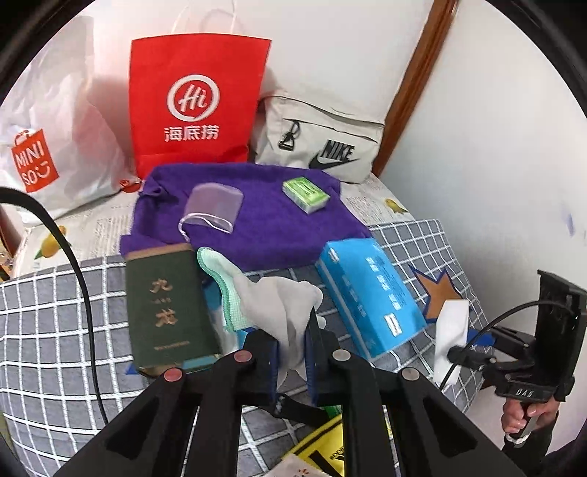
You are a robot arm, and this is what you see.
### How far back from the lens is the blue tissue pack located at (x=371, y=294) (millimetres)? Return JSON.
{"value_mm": 248}

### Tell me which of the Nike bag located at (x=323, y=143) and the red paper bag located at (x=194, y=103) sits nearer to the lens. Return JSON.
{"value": "red paper bag"}

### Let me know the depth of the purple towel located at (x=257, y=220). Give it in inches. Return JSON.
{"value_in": 13.8}

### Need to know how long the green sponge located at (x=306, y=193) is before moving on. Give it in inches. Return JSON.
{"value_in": 3.2}

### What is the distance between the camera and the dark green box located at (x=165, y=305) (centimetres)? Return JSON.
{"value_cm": 17.1}

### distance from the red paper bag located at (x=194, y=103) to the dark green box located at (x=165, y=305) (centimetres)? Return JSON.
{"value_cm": 31.1}

